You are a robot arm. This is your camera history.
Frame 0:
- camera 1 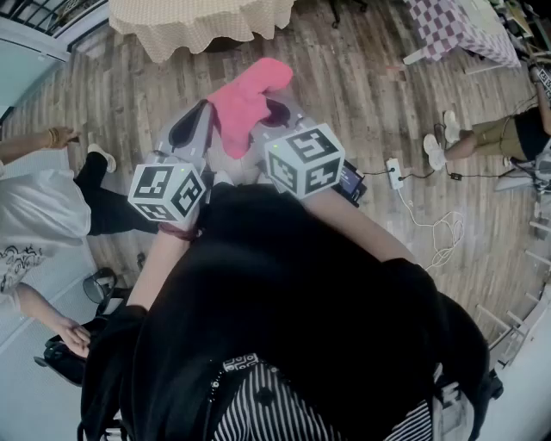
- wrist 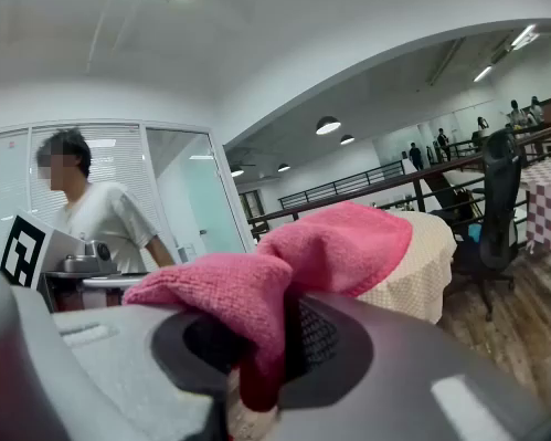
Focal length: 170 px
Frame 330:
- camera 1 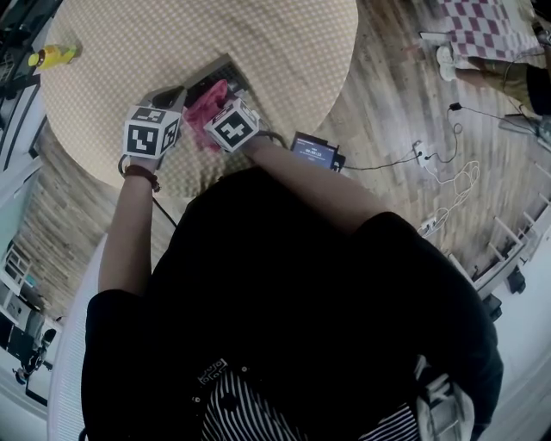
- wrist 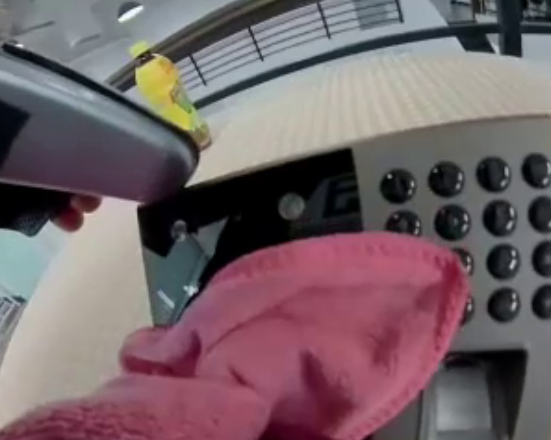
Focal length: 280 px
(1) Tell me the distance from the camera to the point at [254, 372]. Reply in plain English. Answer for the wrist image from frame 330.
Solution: Roughly 0.07 m.
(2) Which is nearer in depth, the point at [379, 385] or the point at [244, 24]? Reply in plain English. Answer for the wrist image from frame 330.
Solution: The point at [379, 385] sits closer.
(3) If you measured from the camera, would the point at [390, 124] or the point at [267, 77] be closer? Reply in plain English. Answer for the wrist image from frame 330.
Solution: The nearer one is the point at [390, 124].
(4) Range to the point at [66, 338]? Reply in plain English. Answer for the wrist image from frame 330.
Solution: Its depth is about 0.27 m.
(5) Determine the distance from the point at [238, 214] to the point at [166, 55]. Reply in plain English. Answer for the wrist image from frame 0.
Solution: 2.91 m or so.
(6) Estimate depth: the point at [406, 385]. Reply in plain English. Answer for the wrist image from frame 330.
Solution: The depth is 0.07 m.
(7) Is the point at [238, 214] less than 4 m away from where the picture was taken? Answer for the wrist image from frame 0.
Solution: yes
